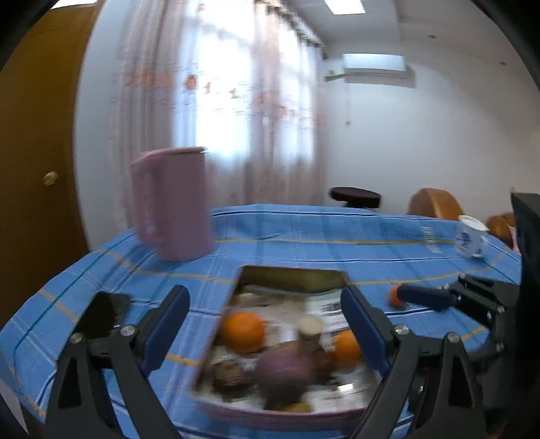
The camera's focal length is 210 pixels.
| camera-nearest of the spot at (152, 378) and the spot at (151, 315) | the spot at (151, 315) |
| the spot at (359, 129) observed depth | 2.16 meters |
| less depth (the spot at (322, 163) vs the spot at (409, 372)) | the spot at (409, 372) |
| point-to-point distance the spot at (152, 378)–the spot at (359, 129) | 2.79 meters |
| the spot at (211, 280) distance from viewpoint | 0.32 meters |
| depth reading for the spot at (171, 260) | 0.37 meters |
